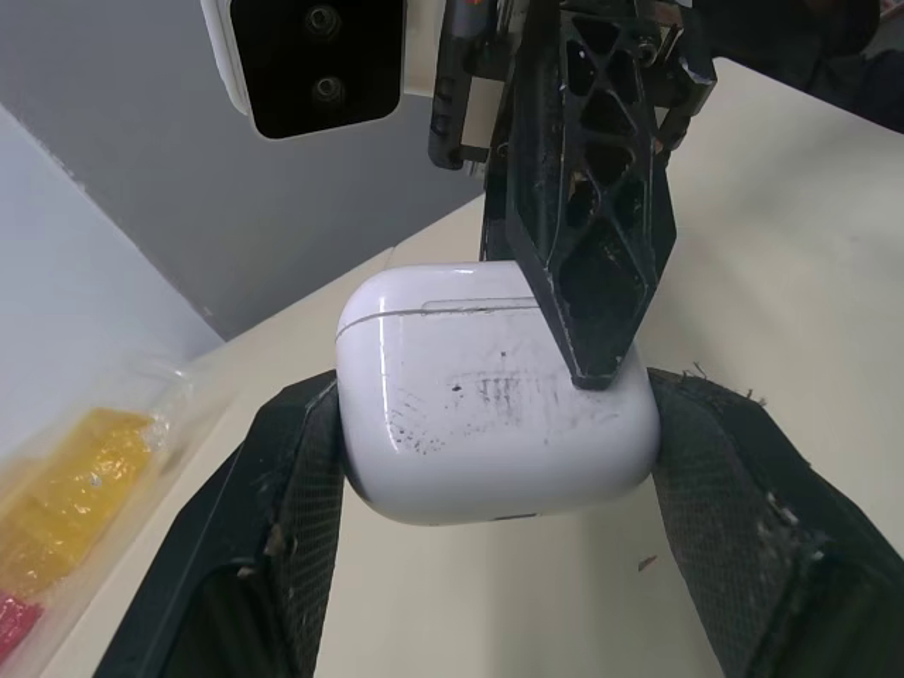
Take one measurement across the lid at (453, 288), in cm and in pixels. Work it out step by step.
Actual size ≈ 3.1 cm
Edge pixels: (347, 303), (524, 279)
Apparent size = √((524 - 347)² + (303 - 279)²) = 179 px
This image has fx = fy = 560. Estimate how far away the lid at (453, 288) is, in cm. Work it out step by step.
Distance = focal length × actual size / apparent size = 560 × 3.1 / 179 = 9.7 cm
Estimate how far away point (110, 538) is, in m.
0.460
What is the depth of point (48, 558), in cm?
42.2
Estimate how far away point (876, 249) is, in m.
0.223
